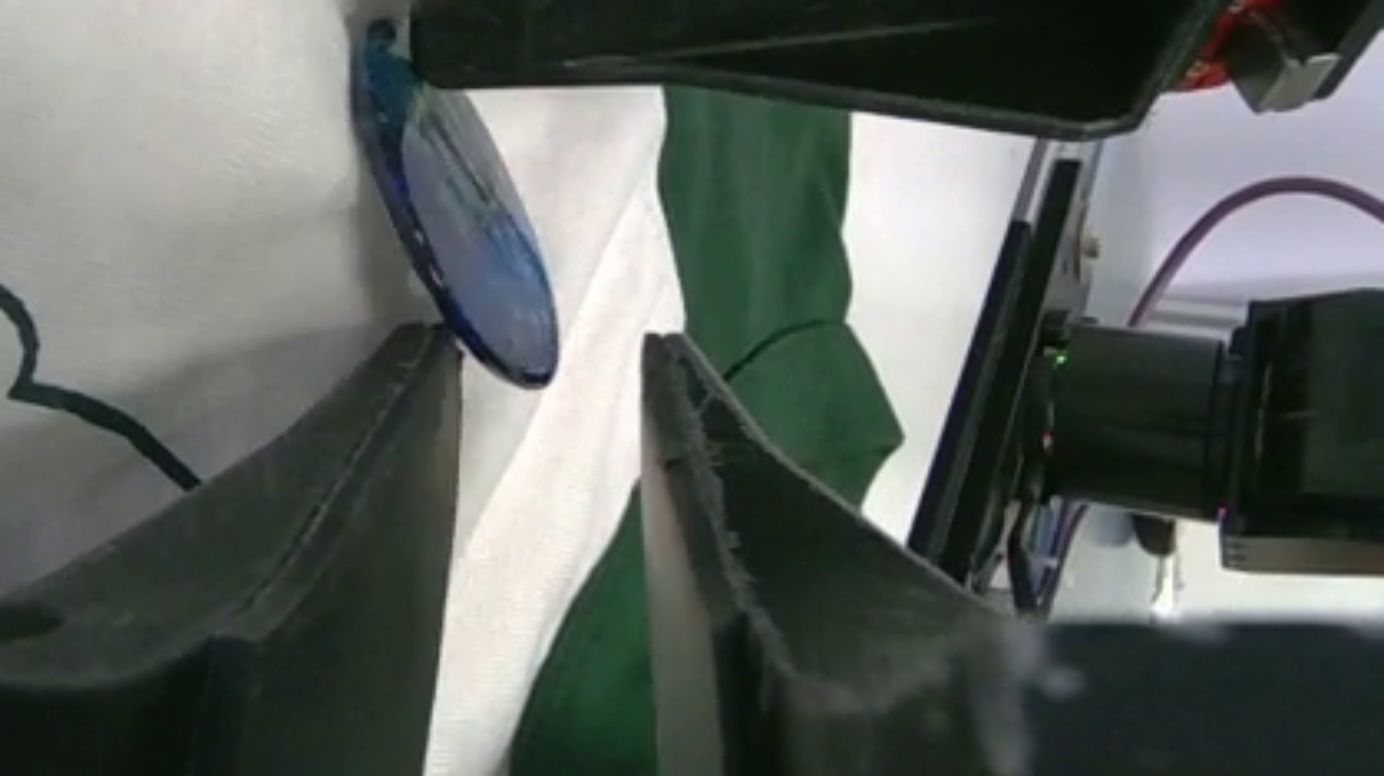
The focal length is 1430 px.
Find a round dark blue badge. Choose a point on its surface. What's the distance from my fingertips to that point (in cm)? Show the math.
Where the fingertips would meet: pixel (546, 355), depth ≈ 14.9 cm
Round dark blue badge: pixel (444, 183), depth ≈ 16.0 cm
Ahead = object depth - fingertip depth = 16.0 - 14.9 = 1.1 cm
Right of the fingertips ≈ -1.2 cm
Down from the fingertips ≈ -1.8 cm
Straight-line distance = sqrt(ahead^2 + right^2 + down^2) = sqrt(1.1^2 + (-1.2)^2 + (-1.8)^2) = 2.4 cm
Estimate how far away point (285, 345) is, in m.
0.145
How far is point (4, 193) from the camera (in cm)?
11.5
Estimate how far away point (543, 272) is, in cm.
17.7
